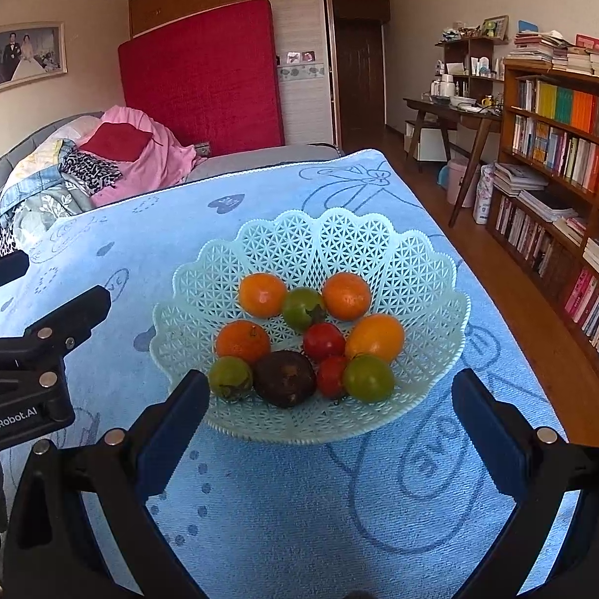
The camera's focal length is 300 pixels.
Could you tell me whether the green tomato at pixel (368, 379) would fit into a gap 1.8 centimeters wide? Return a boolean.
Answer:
False
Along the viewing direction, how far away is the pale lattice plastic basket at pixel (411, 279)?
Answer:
Approx. 24.3 centimeters
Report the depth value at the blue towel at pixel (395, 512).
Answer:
Approx. 13.2 centimeters
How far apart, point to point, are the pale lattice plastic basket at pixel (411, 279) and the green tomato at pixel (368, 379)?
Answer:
Approx. 10.8 centimeters
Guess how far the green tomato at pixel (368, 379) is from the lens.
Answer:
Approx. 16.5 centimeters
